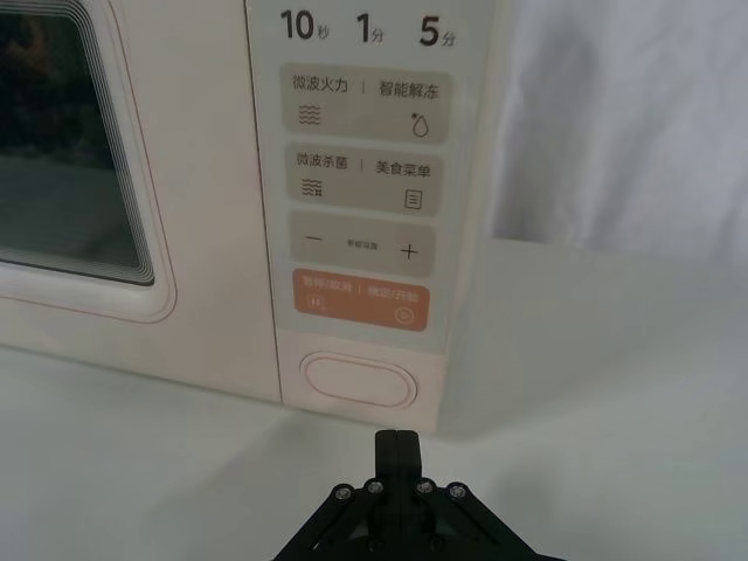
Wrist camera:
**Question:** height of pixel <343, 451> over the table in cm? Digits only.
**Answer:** 0.0

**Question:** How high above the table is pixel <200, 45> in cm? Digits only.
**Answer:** 18.4

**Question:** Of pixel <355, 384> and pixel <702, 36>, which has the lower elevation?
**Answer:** pixel <355, 384>

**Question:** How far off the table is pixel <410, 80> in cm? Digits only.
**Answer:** 17.8

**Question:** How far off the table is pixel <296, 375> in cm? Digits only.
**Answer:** 3.8

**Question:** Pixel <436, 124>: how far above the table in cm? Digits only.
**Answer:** 16.5

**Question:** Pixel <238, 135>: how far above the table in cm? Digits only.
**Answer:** 15.4

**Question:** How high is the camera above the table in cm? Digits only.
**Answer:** 20.1

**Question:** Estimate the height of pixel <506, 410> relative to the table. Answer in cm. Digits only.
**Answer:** 0.0

